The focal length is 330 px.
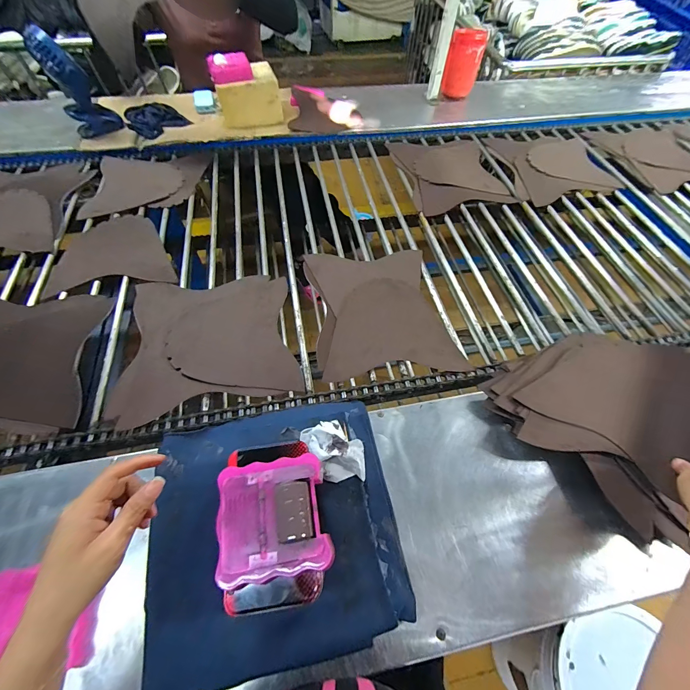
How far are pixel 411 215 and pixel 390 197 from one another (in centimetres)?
8.0

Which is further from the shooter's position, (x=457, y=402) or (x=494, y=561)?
(x=457, y=402)

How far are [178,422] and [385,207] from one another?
0.680m

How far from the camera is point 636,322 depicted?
0.660 metres

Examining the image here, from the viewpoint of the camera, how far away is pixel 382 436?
49.8cm

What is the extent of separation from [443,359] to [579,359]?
20.8 cm

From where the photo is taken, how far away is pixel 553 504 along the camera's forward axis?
455 mm

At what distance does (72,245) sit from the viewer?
71.1 centimetres

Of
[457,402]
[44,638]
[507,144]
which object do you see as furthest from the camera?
[507,144]

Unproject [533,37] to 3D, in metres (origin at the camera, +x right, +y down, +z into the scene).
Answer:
(0.730, -1.193, 1.260)

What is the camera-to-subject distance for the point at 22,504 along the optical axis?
1.446 ft

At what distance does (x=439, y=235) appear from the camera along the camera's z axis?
789 mm

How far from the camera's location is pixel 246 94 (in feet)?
2.978

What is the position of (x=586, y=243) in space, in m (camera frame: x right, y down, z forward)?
(0.600, -0.251, 0.808)

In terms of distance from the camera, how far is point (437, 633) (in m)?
0.380

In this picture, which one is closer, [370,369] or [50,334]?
[370,369]

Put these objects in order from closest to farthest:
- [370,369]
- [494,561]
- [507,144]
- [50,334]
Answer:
[494,561]
[370,369]
[50,334]
[507,144]

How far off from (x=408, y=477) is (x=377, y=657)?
0.199 meters

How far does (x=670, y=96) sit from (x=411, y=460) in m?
1.729

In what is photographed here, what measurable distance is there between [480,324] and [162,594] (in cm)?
64.3

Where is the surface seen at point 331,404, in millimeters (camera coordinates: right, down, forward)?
(-23, 100, 545)

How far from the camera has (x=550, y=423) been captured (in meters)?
0.477

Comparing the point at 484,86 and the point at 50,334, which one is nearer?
the point at 50,334
